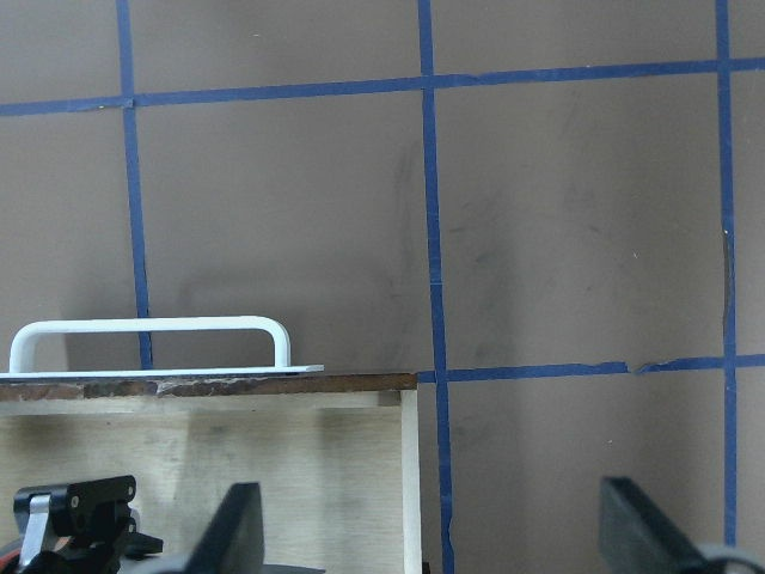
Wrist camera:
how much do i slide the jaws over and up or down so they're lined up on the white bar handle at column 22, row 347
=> 23.2cm left and 0.6cm up
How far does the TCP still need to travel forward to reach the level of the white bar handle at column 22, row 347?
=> approximately 17.5cm
